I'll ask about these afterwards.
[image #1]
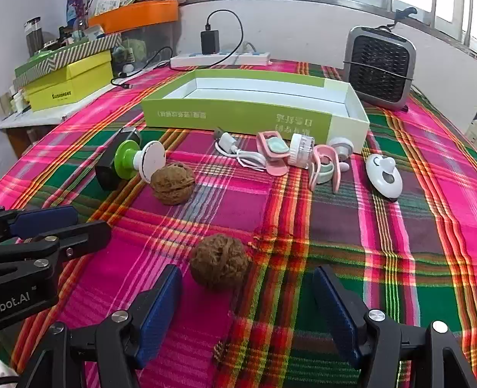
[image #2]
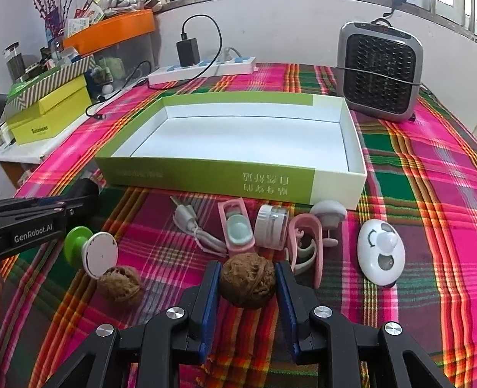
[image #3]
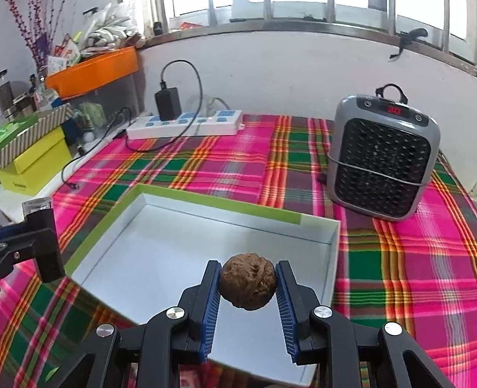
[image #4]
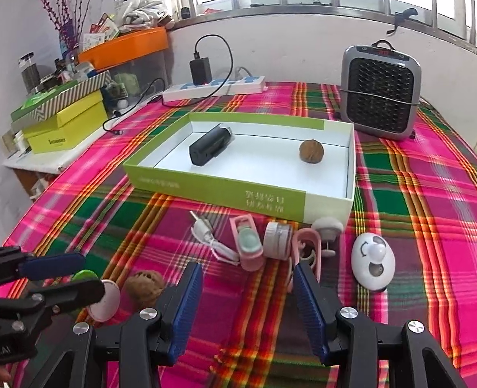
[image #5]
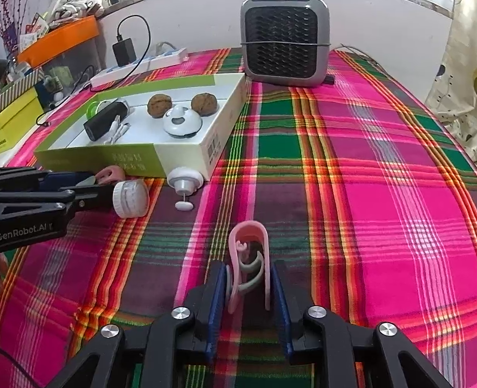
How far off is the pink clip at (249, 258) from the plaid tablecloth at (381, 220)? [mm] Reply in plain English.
I get 95 mm.
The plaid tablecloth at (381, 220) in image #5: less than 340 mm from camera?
Yes.
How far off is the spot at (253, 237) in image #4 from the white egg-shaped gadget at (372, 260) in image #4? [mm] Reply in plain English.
Roughly 87 mm in a straight line.
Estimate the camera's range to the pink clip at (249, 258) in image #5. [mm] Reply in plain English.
I'd say 124 mm.
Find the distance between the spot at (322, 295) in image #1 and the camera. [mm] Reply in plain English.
That's 97 mm.
